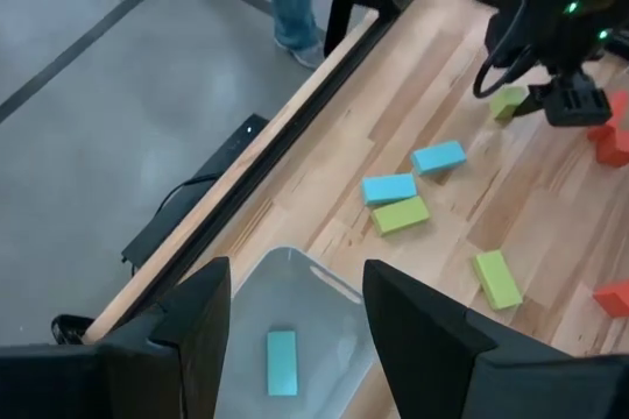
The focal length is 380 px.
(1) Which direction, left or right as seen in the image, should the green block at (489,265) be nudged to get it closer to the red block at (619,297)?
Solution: Right.
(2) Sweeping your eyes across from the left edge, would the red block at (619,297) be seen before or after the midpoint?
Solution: After.
